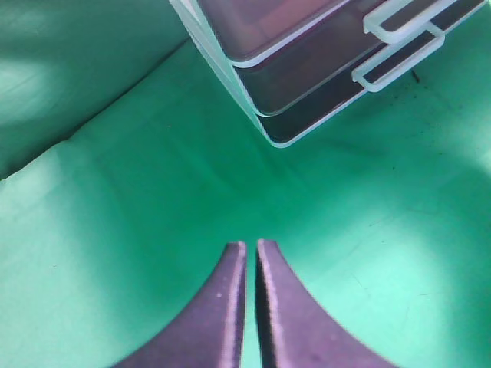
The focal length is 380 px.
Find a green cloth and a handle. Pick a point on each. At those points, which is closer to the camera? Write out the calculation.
Green cloth: pixel (118, 221), depth ≈ 50.4 cm
Handle: pixel (358, 73), depth ≈ 41.2 cm
Compare the depths: 41.2 < 50.4
Closer: handle
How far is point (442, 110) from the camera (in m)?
0.452
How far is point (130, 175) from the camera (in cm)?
52.9
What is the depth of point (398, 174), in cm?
43.6
